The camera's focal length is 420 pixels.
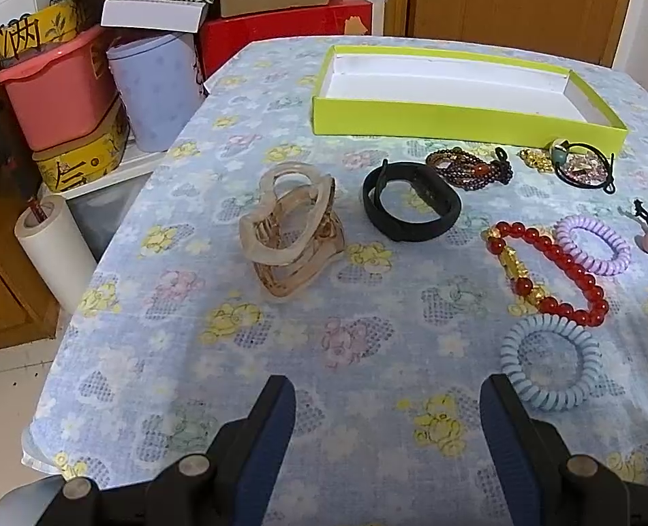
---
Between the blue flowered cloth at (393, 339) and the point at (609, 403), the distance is 11.2 cm.
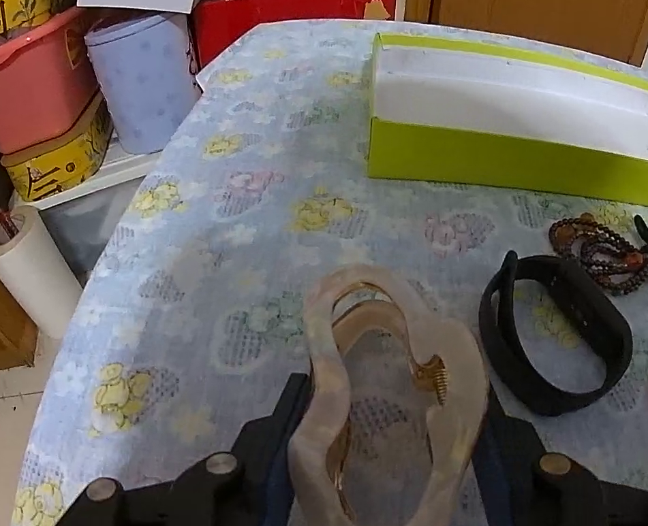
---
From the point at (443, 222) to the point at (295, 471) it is 13.5 cm.
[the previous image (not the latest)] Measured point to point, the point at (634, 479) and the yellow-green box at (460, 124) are 27.7 cm apart.
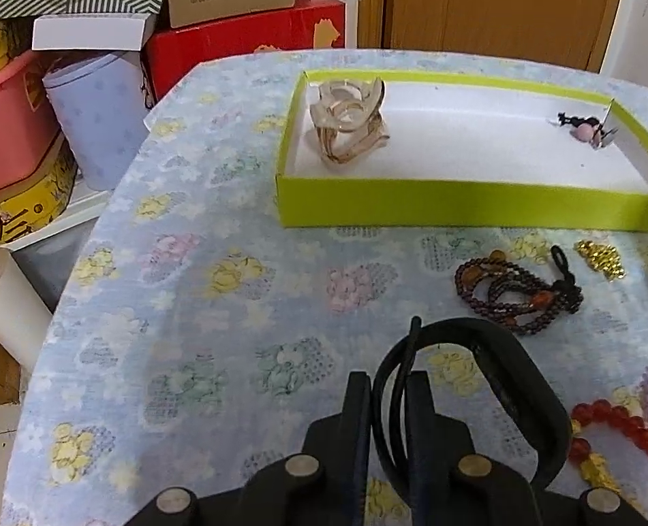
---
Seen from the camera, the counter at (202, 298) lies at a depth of 19.7 cm.
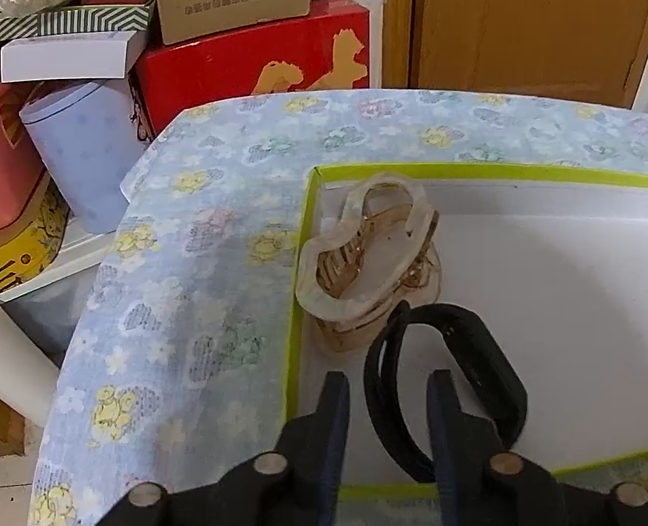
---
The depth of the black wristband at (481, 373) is 13.9 cm.
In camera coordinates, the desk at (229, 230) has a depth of 22.9 cm.
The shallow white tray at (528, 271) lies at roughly 18.8 cm from the camera.
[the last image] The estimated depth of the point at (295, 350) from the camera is 14.5 cm.
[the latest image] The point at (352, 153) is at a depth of 27.0 cm.
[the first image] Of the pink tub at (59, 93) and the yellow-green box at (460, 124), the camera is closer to the yellow-green box.
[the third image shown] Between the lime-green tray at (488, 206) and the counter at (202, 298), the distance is 15.3 cm.
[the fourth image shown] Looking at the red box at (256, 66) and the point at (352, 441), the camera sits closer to the point at (352, 441).
